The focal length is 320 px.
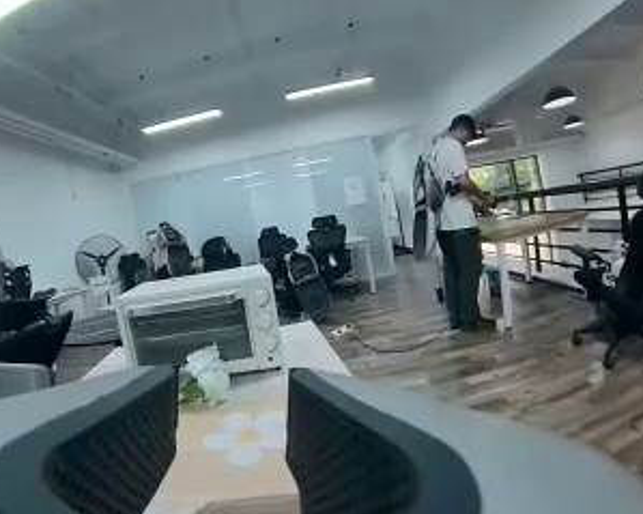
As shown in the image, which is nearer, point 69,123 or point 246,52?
point 69,123

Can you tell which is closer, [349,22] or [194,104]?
[349,22]

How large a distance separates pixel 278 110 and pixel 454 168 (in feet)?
11.721

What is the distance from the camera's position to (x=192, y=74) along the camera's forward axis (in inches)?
166.64

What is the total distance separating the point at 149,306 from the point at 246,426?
391 millimetres

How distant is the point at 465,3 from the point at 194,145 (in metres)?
4.506

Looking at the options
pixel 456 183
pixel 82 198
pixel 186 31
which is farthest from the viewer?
pixel 82 198

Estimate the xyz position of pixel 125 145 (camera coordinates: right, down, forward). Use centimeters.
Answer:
(-336.2, -193.3, 471.9)

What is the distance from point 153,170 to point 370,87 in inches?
157.81

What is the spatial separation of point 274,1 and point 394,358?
394.2 centimetres

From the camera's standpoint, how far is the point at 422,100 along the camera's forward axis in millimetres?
5222

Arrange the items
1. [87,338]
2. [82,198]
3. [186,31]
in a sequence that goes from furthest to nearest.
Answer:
[82,198] > [186,31] > [87,338]

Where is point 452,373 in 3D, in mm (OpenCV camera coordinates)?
(872, 760, 2141)

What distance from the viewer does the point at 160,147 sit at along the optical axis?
15.931ft

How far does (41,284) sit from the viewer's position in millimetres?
2984

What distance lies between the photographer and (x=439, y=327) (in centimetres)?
293.4

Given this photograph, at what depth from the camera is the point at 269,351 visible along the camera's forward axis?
2.780ft

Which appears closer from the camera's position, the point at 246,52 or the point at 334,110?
the point at 246,52

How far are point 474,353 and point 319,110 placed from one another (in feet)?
14.112

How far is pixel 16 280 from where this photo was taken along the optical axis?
84.77 inches

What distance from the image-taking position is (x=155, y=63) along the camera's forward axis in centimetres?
362.0

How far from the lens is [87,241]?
12.859ft

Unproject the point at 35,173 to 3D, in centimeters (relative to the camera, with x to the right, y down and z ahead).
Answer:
(-357.8, -99.4, 297.6)
